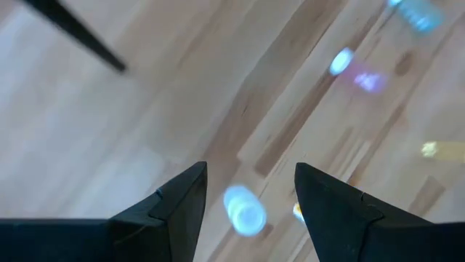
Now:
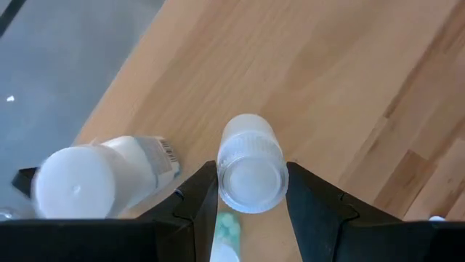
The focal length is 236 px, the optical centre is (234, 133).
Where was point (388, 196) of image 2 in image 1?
[294, 30]
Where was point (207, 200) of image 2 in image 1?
on the gripper
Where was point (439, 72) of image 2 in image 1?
out of view
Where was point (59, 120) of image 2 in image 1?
out of view
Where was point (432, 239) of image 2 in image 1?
on the gripper
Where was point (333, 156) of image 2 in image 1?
out of view
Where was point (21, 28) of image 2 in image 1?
out of view
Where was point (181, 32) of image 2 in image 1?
out of view
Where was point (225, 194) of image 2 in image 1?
moved
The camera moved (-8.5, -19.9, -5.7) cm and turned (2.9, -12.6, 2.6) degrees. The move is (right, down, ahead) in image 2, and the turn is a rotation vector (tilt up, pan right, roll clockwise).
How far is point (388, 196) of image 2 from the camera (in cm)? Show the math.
Match in image 1: (294, 30)
Lens distortion: small
Corrected for the turn = (294, 30) rotated by (-2.9, 12.6, -2.6) degrees = (346, 32)
Parallax in y = 32 − 196 = -164 px
Pixels from centre = 32 − 133 = -101 px
Depth = (focal length × move down − pixels from centre × move ahead) ÷ parallax = (236 × (-19.9) − (-101) × (-5.7)) ÷ (-164) = (-4696.4 − 575.7) ÷ (-164) = -5272.1 ÷ (-164) = 32.1 cm
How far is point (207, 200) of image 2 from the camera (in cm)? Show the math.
Match in image 1: it moves with the camera, so can't triangulate
Estimated depth ≈ 7.3 cm
